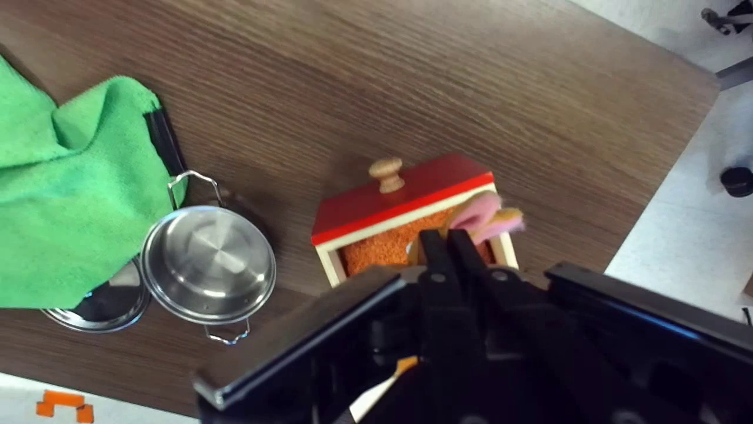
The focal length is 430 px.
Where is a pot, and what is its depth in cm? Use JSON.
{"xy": [209, 265], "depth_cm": 36.5}
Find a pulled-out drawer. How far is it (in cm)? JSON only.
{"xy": [406, 199], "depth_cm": 25.6}
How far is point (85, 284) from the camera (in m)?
0.348
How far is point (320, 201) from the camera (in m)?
0.349
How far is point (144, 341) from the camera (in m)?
0.388
